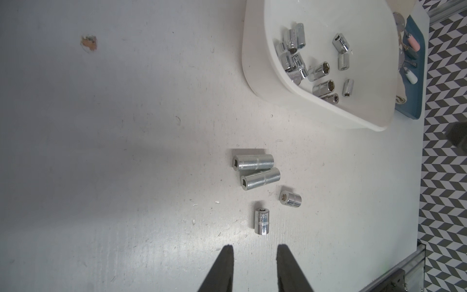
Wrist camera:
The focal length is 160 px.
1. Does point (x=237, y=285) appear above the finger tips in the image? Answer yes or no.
no
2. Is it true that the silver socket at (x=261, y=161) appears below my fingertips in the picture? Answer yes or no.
no
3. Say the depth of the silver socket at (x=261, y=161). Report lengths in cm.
18.9
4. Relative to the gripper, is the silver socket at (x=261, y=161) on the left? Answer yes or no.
no
